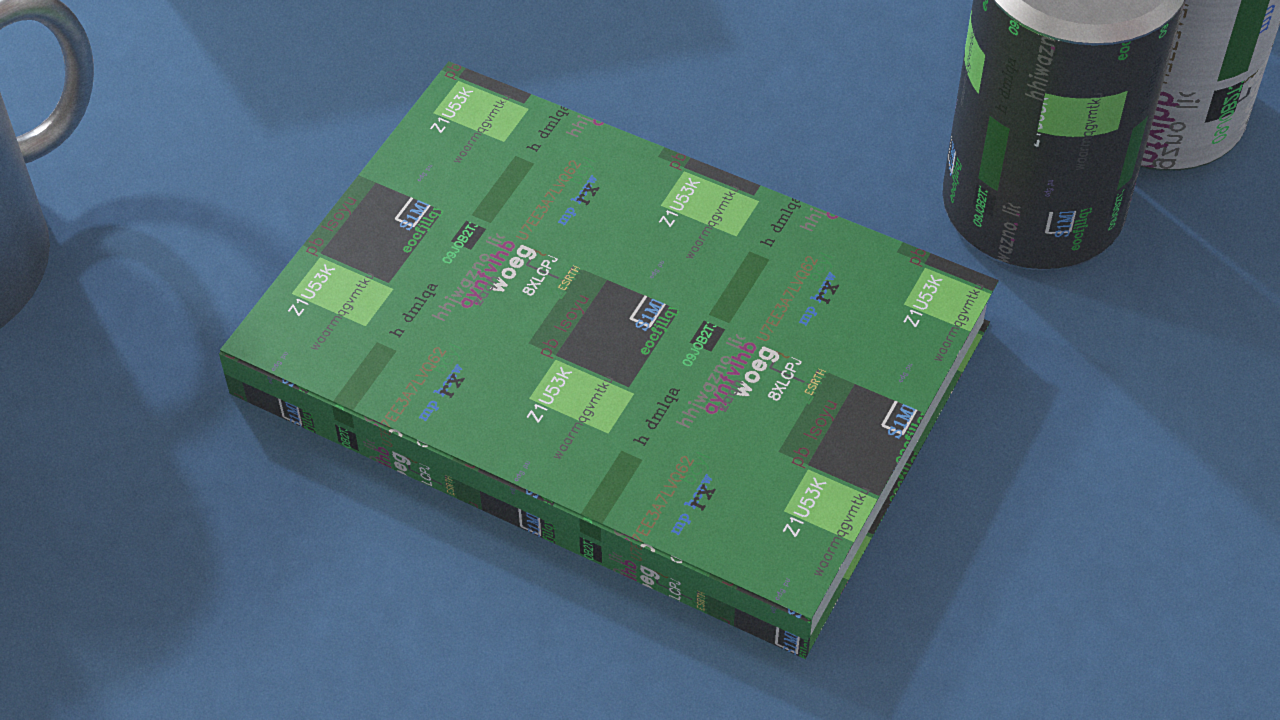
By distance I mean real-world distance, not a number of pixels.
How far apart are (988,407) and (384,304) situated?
0.206 meters

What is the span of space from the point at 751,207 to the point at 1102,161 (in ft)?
0.395

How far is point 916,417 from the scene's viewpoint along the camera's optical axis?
0.720 meters

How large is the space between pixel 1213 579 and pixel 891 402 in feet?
0.383

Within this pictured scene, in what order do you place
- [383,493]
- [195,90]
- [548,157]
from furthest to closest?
[195,90]
[548,157]
[383,493]

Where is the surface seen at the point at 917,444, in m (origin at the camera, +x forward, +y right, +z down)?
(0.741, 0.092, 0.028)

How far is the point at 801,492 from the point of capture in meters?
0.703

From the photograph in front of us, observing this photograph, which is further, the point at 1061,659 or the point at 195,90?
the point at 195,90

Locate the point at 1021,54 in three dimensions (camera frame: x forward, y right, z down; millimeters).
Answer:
(702, 120, -96)

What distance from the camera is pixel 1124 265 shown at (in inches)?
30.97

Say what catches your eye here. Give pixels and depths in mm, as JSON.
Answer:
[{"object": "book", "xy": [617, 351], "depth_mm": 736}]

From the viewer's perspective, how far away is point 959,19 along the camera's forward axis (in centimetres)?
85.7

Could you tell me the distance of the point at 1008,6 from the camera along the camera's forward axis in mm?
696

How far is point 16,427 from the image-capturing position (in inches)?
29.46

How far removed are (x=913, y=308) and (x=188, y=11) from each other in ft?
1.028

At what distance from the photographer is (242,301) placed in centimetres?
77.9

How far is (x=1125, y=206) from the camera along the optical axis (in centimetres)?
77.4

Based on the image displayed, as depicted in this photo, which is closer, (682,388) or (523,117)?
(682,388)
